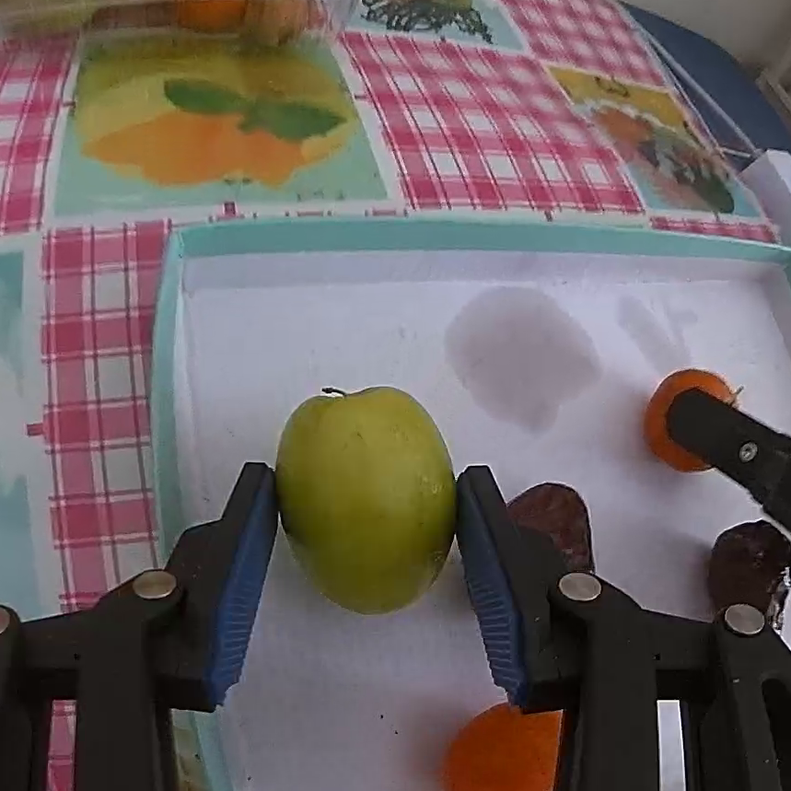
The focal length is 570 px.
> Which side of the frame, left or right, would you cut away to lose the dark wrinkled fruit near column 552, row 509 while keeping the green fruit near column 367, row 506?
Right
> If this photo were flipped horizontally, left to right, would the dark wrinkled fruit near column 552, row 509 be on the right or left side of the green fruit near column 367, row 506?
Left
